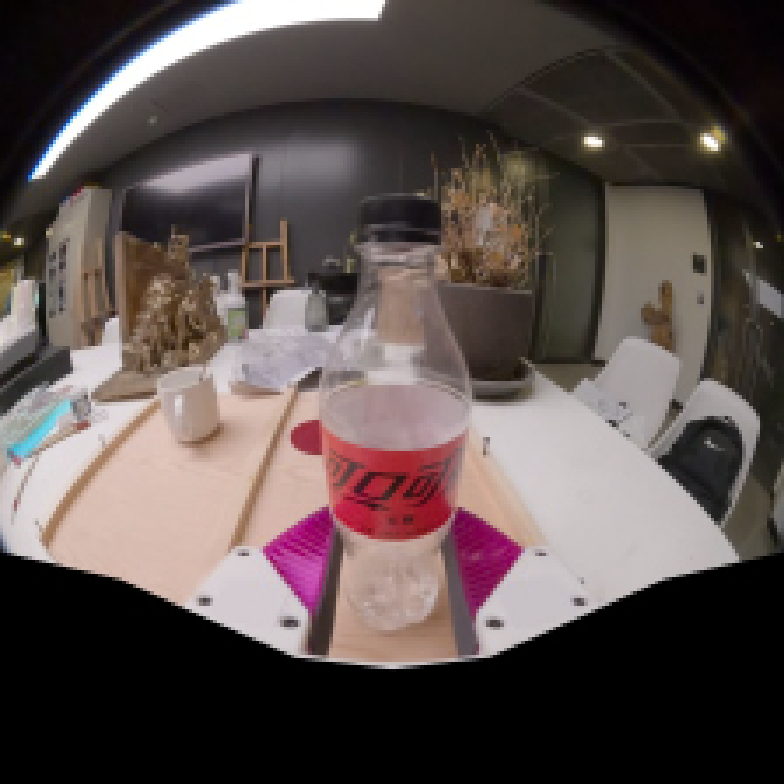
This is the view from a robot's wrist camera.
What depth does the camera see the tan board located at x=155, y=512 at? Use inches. 9.0 inches
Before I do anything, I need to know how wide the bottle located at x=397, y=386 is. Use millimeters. 47 millimeters
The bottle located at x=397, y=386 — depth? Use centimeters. 8.7 centimeters
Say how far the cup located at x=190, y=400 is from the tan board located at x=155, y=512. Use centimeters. 15.5 centimeters
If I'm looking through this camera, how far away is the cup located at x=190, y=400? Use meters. 0.330 meters
